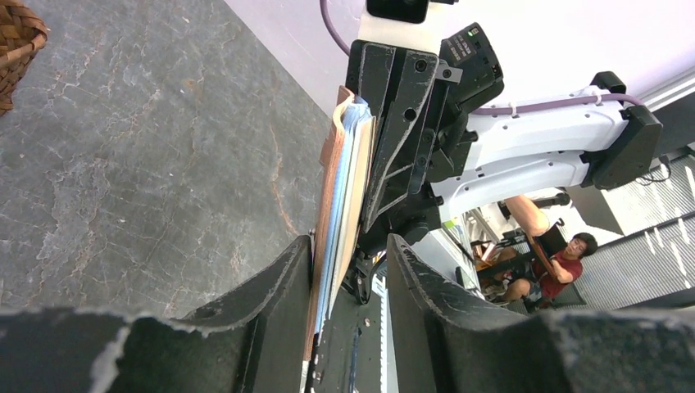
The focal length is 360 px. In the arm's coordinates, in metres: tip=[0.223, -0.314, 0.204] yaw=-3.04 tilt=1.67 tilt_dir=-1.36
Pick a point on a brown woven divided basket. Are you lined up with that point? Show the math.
Brown woven divided basket: pixel (22, 28)
Going straight down, the gripper lands at: (132, 369)
Offset right in the picture ≈ -0.168 m
Offset up in the picture ≈ 0.132 m
Picture right, in the arm's axes = (cos(yaw), sin(yaw)) = (cos(-3.04), sin(-3.04)) = (-0.995, -0.101)
Picture up, in the arm's axes = (-sin(yaw), cos(yaw)) = (0.101, -0.995)
Move = offset right · picture right + offset up · picture up = -0.168 · (-0.995, -0.101) + 0.132 · (0.101, -0.995) = (0.180, -0.114) m
Target = tip + move = (0.223, -0.314) + (0.180, -0.114) = (0.403, -0.428) m
Distance to move = √(0.180² + (-0.114)²) = 0.213 m
Lined up (within 0.02 m)? 0.213 ≥ 0.02, so no
